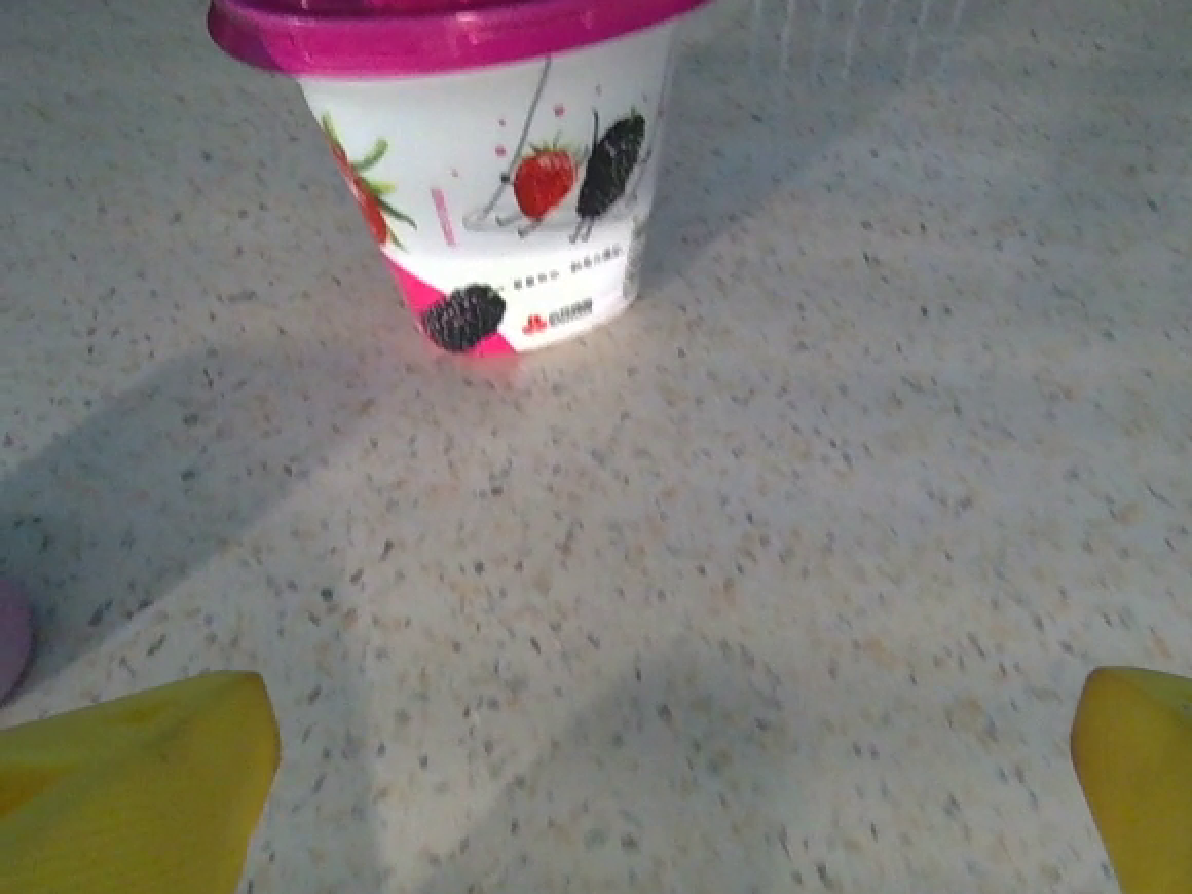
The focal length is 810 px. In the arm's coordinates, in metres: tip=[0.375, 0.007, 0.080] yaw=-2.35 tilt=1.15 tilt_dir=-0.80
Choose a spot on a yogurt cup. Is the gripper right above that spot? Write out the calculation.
Yogurt cup: pixel (496, 142)
Where the gripper would land: (656, 845)
Offset right in the image ≈ -0.034 m
Offset up in the image ≈ 0.108 m
Image right, in the arm's axes = (cos(yaw), sin(yaw)) = (cos(-2.35), sin(-2.35)) = (-0.703, -0.711)
Image up, in the arm's axes = (-sin(yaw), cos(yaw)) = (0.711, -0.703)
Move = offset right × image right + offset up × image up = -0.034 × (-0.703, -0.711) + 0.108 × (0.711, -0.703) = (0.101, -0.052) m
New position = tip + move = (0.375, 0.007) + (0.101, -0.052) = (0.476, -0.045) m
Distance to move = √(0.101² + (-0.052)²) = 0.114 m
Lined up (within 0.02 m)? 0.114 ≥ 0.02, so no
